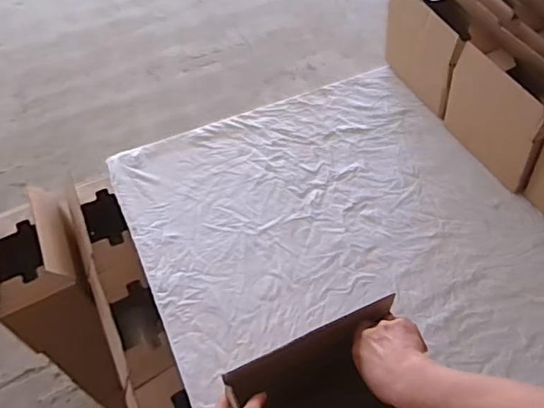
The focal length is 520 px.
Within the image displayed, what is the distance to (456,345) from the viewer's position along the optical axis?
80.8cm

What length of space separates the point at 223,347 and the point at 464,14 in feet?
2.66

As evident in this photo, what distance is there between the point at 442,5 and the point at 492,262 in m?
0.58

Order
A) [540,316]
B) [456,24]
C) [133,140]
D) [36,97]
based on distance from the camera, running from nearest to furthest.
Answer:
[540,316], [456,24], [133,140], [36,97]

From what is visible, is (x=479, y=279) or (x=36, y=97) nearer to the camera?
(x=479, y=279)

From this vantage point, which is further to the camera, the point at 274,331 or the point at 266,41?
the point at 266,41

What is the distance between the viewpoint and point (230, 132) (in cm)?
114.6

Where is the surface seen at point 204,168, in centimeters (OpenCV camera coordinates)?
(-12.4, -7.3, 108.9)

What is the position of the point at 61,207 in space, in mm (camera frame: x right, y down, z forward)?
(-406, 4, 1176)

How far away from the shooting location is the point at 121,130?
2.19 m

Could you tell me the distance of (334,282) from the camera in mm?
905

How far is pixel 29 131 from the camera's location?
225.2 cm

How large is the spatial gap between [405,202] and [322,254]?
19.1 centimetres

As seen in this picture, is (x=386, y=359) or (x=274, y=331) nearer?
(x=386, y=359)

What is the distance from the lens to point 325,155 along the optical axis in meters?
1.09

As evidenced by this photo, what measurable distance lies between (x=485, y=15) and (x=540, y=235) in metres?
0.46

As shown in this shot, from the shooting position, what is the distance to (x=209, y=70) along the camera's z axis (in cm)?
229.9

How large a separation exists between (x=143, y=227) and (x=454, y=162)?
60.8cm

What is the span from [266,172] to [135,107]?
4.258 feet

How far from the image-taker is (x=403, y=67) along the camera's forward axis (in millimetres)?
1113

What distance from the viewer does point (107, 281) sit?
41.16 inches

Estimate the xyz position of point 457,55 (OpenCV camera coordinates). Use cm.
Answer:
(36.2, -29.2, 96.8)

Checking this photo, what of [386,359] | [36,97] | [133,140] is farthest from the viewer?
[36,97]
